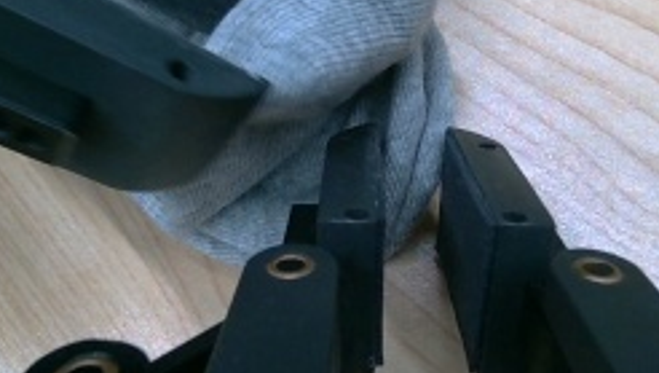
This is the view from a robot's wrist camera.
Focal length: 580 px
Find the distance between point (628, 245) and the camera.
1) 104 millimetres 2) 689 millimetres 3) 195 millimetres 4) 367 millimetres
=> 1)
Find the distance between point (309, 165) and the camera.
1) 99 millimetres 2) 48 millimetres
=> 1)
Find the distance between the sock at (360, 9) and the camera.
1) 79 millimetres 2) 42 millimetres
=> 1)
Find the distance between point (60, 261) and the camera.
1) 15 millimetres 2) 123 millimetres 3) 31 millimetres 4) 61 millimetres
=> 2)
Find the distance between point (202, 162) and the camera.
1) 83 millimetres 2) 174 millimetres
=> 1)
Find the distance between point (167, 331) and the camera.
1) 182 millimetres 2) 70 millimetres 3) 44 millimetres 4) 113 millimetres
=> 4)
